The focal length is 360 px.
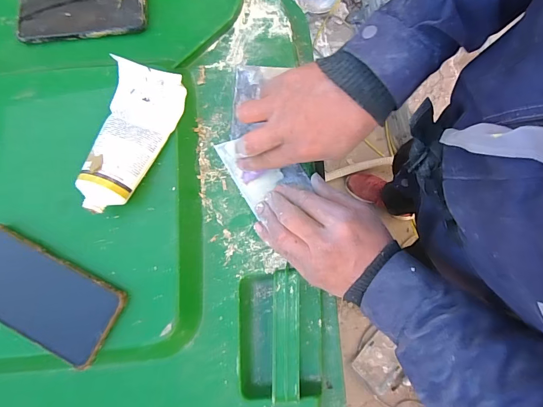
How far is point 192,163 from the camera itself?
0.42m

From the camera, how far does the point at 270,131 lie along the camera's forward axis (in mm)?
347

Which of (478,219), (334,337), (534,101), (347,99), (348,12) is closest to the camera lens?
(534,101)

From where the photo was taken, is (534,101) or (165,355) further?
(165,355)

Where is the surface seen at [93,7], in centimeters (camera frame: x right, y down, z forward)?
(-22.5, -25.0, 45.0)

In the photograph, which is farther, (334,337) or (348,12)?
(348,12)

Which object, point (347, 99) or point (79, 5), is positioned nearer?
point (347, 99)

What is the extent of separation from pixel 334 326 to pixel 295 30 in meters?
0.39

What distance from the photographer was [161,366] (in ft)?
1.34

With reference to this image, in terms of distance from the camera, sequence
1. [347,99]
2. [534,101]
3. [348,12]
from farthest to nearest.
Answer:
[348,12], [347,99], [534,101]

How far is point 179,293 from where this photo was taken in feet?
1.29

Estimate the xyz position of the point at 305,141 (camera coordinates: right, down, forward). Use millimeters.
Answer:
(33, -60, 339)

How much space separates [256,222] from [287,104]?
13.9 centimetres

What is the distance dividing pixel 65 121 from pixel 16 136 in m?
0.05

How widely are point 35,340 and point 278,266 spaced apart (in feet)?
0.81

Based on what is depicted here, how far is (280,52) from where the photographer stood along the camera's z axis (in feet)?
1.44

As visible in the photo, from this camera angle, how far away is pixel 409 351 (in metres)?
0.36

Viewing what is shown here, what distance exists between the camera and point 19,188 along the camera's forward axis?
16.29 inches

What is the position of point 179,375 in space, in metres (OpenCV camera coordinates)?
(-0.092, 0.173, 0.404)

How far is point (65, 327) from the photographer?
38.6cm

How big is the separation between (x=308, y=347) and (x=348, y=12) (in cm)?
154.0

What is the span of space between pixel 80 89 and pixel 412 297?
1.410 ft

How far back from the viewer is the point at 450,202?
34.0cm
